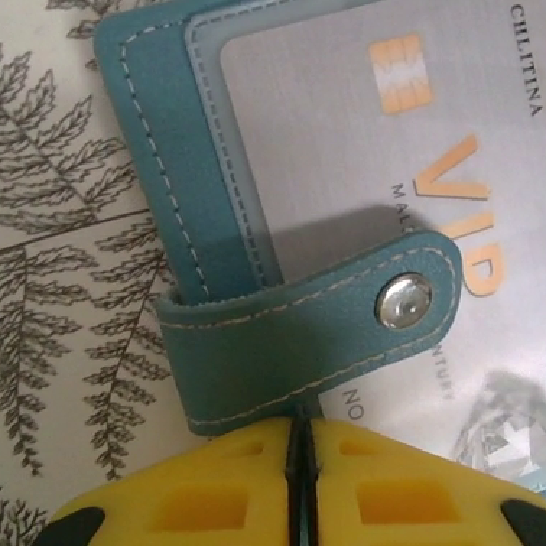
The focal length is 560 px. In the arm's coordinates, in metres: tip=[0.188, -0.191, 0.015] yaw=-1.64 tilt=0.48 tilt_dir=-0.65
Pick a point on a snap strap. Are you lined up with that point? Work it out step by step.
Snap strap: pixel (256, 356)
Spot straight below the gripper: (296, 434)
Gap right in the picture ≈ -0.009 m
Gap up in the picture ≈ 0.017 m
Picture right, in the arm's axes = (cos(yaw), sin(yaw)) = (cos(-1.64), sin(-1.64)) = (-0.069, -0.998)
Picture up, in the arm's axes = (-sin(yaw), cos(yaw)) = (0.998, -0.069)
Move = gap right * picture right + gap up * picture up = -0.009 * (-0.069, -0.998) + 0.017 * (0.998, -0.069) = (0.018, 0.008) m
Target = tip + move = (0.188, -0.191) + (0.018, 0.008) = (0.206, -0.183) m
Distance to move = sqrt(0.018^2 + 0.008^2) = 0.01970 m
Lined up (within 0.02 m)? 0.01970 < 0.02, so yes
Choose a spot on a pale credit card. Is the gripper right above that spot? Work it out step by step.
Pale credit card: pixel (413, 110)
Spot straight below the gripper: (296, 434)
Gap right in the picture ≈ 0.017 m
Gap up in the picture ≈ 0.054 m
Picture right, in the arm's axes = (cos(yaw), sin(yaw)) = (cos(-1.64), sin(-1.64)) = (-0.069, -0.998)
Picture up, in the arm's axes = (-sin(yaw), cos(yaw)) = (0.998, -0.069)
Move = gap right * picture right + gap up * picture up = 0.017 * (-0.069, -0.998) + 0.054 * (0.998, -0.069) = (0.053, -0.021) m
Target = tip + move = (0.188, -0.191) + (0.053, -0.021) = (0.241, -0.212) m
Distance to move = sqrt(0.053^2 + (-0.021)^2) = 0.057 m
Lined up (within 0.02 m)? 0.057 >= 0.02, so no
